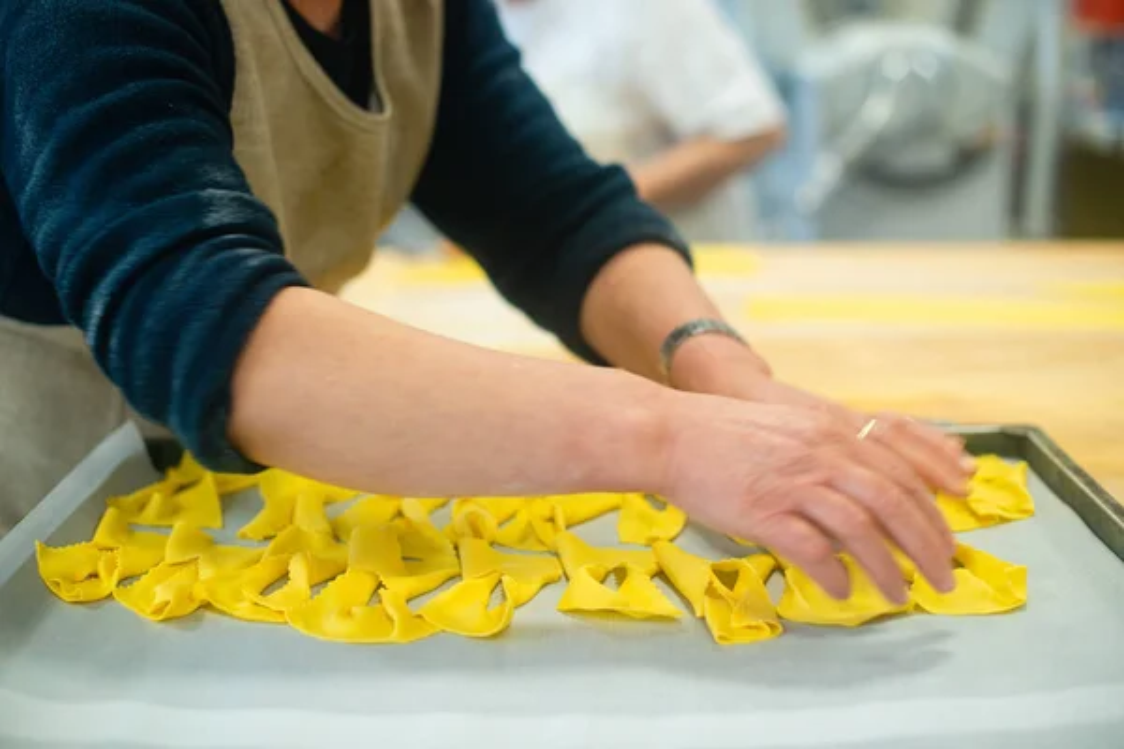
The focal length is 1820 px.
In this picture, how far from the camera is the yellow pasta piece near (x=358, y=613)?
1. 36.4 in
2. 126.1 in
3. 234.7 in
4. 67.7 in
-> 1. 36.4 in
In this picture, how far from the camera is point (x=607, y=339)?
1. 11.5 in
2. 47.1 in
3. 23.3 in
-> 2. 47.1 in
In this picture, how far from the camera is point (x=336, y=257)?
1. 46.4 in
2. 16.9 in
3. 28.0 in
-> 1. 46.4 in
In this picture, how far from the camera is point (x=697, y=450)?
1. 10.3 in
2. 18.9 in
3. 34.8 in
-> 3. 34.8 in
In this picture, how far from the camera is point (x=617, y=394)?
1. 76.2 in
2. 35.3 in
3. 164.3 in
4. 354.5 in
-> 2. 35.3 in
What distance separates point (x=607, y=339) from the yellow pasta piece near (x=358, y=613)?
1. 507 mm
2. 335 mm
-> 2. 335 mm
